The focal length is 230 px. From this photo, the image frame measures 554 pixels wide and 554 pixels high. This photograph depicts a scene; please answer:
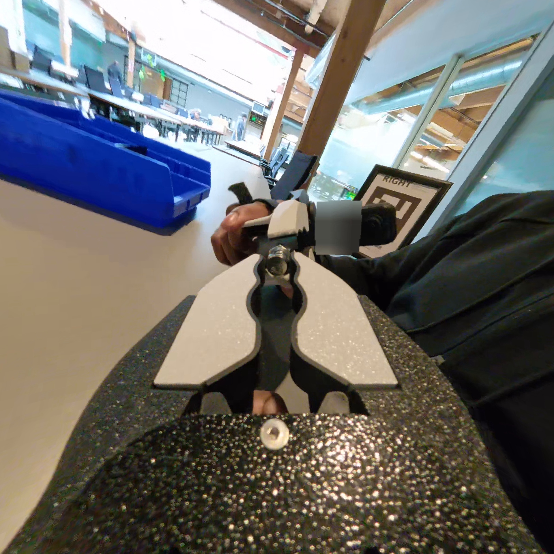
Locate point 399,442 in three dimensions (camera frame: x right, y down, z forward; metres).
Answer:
(0.026, 0.035, 0.049)

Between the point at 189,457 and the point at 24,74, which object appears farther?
the point at 24,74

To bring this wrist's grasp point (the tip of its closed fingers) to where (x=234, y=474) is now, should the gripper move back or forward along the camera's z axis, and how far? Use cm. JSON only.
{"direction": "back", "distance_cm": 10.0}

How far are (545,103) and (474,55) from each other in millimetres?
1132

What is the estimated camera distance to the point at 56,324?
0.185m

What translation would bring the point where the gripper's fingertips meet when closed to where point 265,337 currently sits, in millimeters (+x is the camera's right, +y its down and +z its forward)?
(-13, 77, 117)

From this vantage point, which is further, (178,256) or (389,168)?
(389,168)

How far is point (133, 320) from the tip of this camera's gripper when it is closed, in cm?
15.8

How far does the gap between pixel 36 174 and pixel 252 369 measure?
48.9 centimetres

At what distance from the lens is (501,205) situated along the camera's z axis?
31.6 centimetres

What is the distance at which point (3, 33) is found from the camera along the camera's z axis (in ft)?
5.723

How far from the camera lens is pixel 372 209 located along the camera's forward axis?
0.244m

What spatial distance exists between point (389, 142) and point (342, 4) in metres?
2.947

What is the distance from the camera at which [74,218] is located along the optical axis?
0.323 metres

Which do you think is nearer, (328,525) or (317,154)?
(328,525)

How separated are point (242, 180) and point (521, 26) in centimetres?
247.3

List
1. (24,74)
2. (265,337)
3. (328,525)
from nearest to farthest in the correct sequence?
1. (328,525)
2. (265,337)
3. (24,74)

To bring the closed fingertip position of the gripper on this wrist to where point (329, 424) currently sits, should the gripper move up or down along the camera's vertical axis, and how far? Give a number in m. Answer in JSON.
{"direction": "down", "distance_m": 0.042}

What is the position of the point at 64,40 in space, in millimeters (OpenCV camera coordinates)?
(-4048, -4499, 4427)

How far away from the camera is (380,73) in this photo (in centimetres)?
384.7

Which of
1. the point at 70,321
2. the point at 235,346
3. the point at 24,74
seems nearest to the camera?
the point at 235,346

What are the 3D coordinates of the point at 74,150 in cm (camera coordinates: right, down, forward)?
(-28.6, -17.9, 32.8)

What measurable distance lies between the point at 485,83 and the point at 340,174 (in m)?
2.270

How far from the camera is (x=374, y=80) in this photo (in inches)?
157.37

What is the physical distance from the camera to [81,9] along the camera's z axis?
4531 mm

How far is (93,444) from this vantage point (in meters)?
0.051

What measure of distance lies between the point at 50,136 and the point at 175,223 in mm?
190
